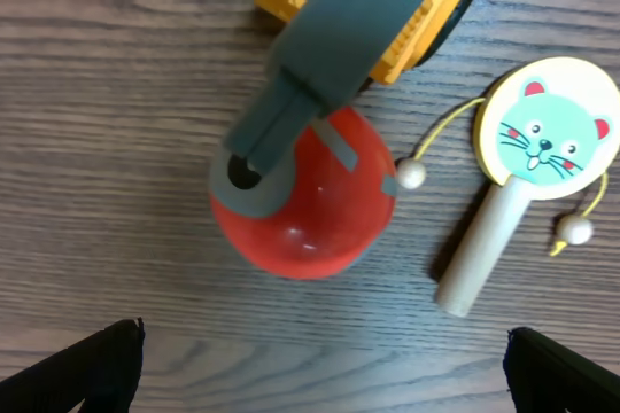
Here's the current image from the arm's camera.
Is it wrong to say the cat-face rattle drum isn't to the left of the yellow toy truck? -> No.
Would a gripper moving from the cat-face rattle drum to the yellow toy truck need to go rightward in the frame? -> No.
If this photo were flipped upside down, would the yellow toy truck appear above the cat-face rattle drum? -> No.
